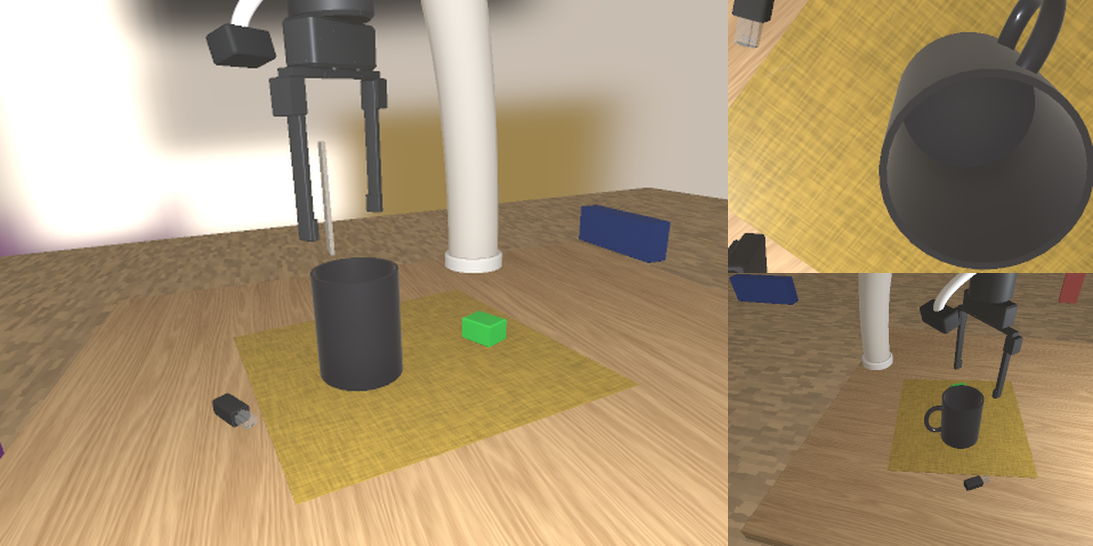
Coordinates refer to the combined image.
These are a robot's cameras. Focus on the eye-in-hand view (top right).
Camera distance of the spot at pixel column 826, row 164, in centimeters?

about 30.6 cm

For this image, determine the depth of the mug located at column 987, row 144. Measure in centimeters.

about 29.5 cm

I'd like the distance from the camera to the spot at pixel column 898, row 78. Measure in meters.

about 0.288 m

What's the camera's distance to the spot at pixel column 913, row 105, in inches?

about 7.3 in

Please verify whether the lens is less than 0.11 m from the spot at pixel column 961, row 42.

no

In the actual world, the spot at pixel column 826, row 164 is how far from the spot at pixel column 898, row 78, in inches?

about 2.6 in

